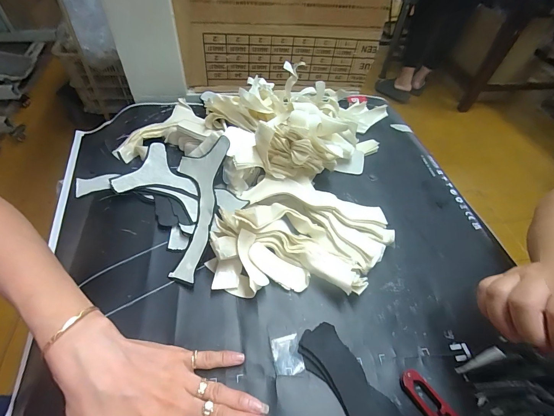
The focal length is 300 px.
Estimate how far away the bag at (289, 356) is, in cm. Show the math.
Edge pixels: (284, 336), (293, 375)
Actual size ≈ 4.0 cm
Apparent size = √((293 - 284)² + (375 - 336)²) = 40 px
Distance from the camera = focal length × actual size / apparent size = 300 × 4.0 / 40 = 30.0 cm
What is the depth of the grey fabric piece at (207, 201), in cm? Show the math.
Edge pixels: (221, 135), (189, 284)
Actual size ≈ 18.5 cm
Apparent size = √((221 - 189)² + (284 - 135)²) = 152 px
Distance from the camera = focal length × actual size / apparent size = 300 × 18.5 / 152 = 36.5 cm
